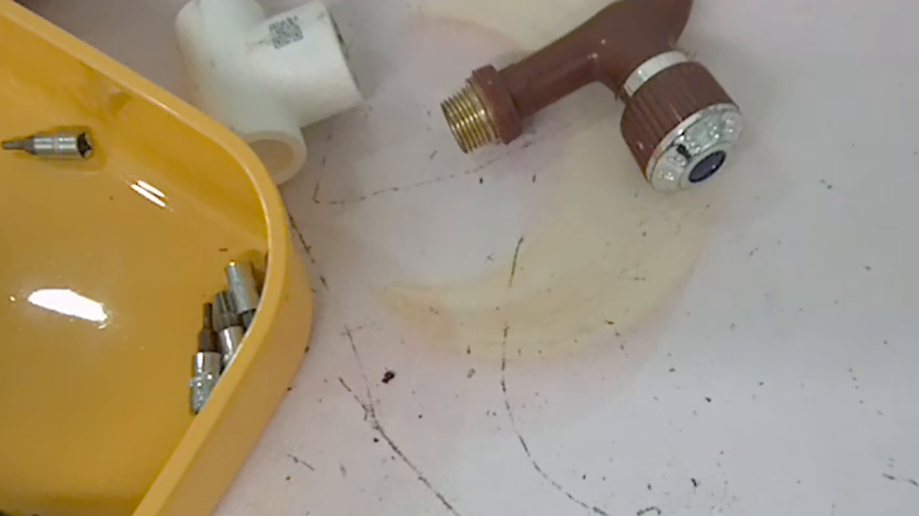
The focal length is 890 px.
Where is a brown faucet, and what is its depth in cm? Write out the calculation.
Position in the image: (681, 118)
Edges: (566, 34), (712, 175)
Span in pixels = sqrt((712 - 566)**2 + (175 - 34)**2) = 203 px
Real span ~ 7.2 cm
Depth = focal length * real span / span in pixels = 890 * 7.2 / 203 = 31.6 cm
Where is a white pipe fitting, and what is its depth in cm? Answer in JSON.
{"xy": [267, 67], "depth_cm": 31.1}
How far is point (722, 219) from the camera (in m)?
0.326
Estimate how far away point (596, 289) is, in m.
0.321
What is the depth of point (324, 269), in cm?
32.9
